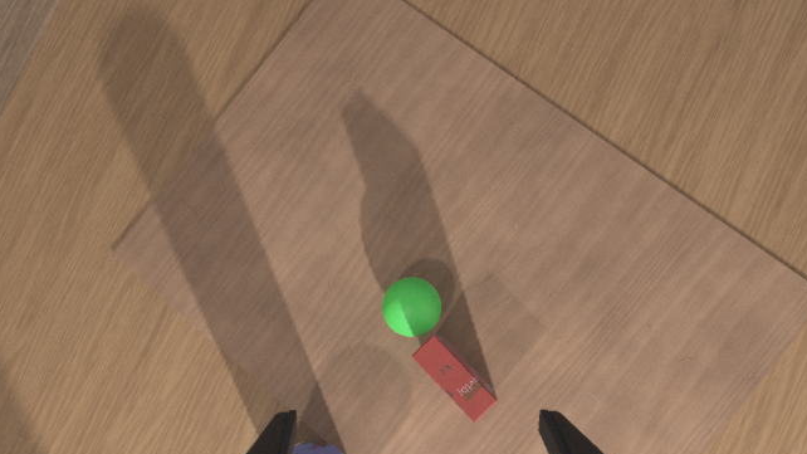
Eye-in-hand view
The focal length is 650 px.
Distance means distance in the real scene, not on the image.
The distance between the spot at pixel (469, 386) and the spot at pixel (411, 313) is 0.070 m.
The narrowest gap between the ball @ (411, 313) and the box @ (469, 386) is 0.007 m.
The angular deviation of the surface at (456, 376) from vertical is 90°.
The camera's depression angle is 78°.
